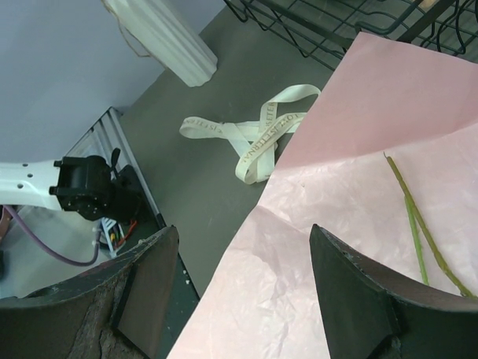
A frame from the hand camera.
<question>If we drive the gripper forward 2.7 centimetres, do the fingertips go past the point where they'd be even with the thin green stem seen at x=443, y=264? True or false?</question>
<answer>false</answer>
<question>The cream ribbon seen at x=255, y=164 is the destination. Which way should the paper seen at x=425, y=106 be pushed: left or right?</question>
<answer>left</answer>
<question>The location of the paper seen at x=425, y=106: how do I move the thin green stem seen at x=443, y=264 there, using the camera's left/right, up/down and forward/back? [centimetres]</question>
<answer>left: 1.8 centimetres, up: 16.4 centimetres, forward: 0.1 centimetres</answer>
<question>In the image, does the paper seen at x=425, y=106 appear up or down from the cream ribbon seen at x=255, y=164?</question>
<answer>up</answer>
